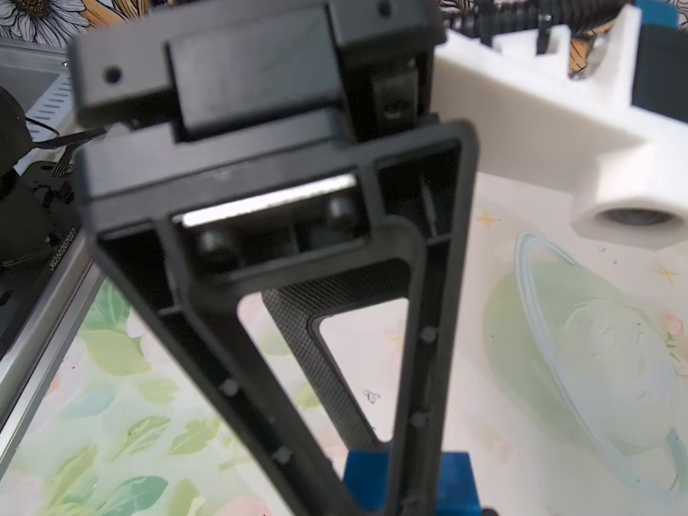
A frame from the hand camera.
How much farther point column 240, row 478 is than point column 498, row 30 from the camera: 19.3 cm.
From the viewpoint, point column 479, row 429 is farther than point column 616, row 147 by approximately 21.1 cm.
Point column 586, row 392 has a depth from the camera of 32.4 cm.
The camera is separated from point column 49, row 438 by 30.9 cm.
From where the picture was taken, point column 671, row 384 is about 32.9 cm away.
